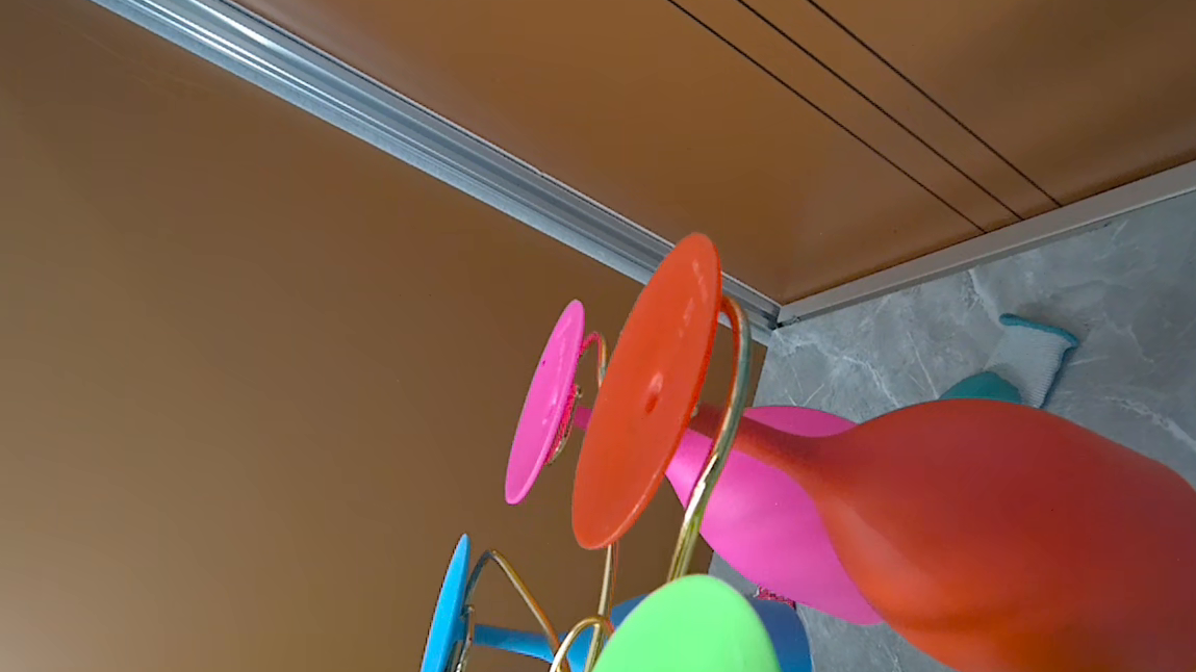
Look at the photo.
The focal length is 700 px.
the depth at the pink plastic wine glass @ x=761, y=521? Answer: 27.5 cm
